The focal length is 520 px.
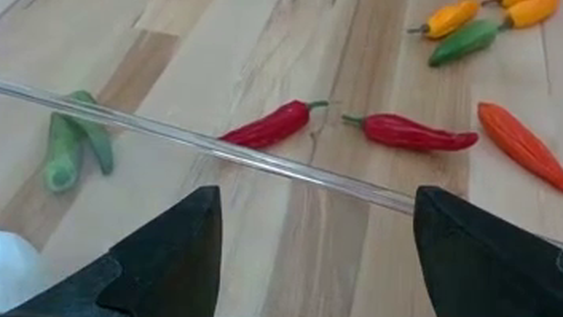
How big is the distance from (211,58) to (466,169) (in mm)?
158

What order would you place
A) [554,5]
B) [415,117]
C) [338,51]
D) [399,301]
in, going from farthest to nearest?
1. [554,5]
2. [338,51]
3. [415,117]
4. [399,301]

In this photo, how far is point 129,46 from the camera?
0.32 meters

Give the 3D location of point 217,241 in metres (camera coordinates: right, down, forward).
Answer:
(-0.012, 0.016, 0.101)

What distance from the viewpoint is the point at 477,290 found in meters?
0.08

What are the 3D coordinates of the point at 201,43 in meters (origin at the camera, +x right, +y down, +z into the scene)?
(-0.050, -0.072, 0.317)

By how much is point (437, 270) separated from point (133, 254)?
0.06 metres

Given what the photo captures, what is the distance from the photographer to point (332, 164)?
25.5 cm

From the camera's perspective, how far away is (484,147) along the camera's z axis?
26.6 centimetres

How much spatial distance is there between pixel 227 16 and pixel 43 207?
0.17 meters

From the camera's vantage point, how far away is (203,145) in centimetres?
26.0

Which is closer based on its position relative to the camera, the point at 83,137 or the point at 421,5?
the point at 83,137

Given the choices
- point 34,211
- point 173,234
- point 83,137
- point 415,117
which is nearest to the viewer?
point 173,234

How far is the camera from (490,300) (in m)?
0.08

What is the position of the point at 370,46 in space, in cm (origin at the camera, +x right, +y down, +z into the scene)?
(5.5, -7.0, 32.0)

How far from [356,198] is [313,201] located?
0.067 feet

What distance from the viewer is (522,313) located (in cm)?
7.0

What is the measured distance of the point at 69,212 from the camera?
0.765 feet

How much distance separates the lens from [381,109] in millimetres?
282

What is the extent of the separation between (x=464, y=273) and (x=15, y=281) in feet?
0.43

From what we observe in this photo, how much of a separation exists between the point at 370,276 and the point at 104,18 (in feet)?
0.79

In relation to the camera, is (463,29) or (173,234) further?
(463,29)

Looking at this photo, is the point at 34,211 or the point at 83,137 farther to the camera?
the point at 83,137
